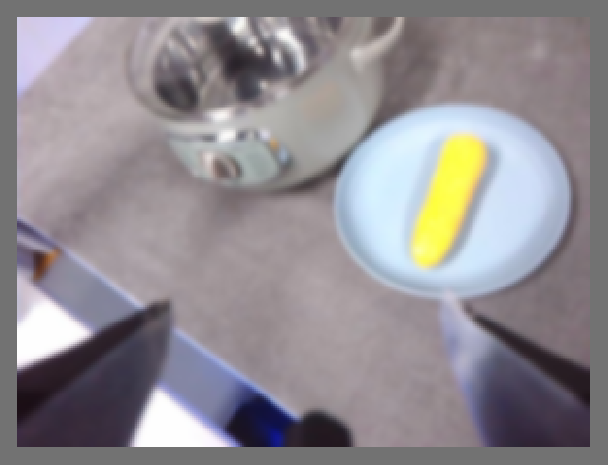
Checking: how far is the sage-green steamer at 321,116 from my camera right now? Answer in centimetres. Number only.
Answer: 36.0
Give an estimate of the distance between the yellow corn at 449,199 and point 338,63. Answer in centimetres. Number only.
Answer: 14.8
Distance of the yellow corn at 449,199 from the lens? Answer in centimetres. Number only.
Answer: 34.6
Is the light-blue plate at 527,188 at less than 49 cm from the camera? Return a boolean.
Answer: True
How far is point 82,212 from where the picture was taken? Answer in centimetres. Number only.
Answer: 53.5
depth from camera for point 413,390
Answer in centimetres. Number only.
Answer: 32.4
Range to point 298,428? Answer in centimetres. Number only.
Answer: 13.0
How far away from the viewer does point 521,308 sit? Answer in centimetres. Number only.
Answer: 32.6
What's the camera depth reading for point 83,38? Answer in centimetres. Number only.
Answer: 74.9
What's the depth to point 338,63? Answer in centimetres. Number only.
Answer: 33.9
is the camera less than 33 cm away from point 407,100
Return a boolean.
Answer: False
